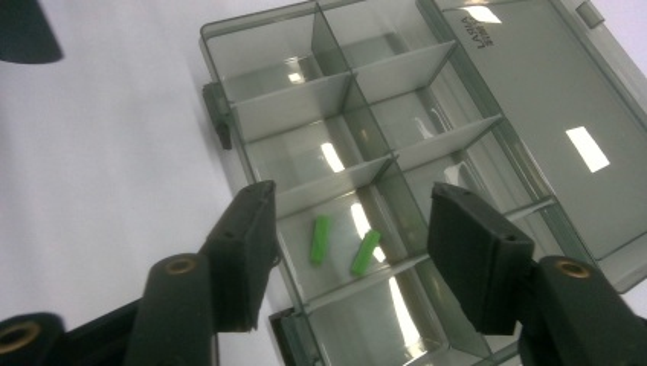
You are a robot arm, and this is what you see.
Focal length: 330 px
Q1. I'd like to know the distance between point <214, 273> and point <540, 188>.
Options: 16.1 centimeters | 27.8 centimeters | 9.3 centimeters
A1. 16.1 centimeters

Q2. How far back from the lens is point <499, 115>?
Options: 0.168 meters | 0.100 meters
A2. 0.168 meters

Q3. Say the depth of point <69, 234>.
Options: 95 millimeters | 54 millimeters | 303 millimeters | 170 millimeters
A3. 170 millimeters

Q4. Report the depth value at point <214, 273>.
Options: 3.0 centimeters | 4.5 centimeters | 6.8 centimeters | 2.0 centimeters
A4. 6.8 centimeters

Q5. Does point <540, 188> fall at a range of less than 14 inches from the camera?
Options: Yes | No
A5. Yes

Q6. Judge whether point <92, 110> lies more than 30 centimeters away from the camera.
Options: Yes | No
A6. No

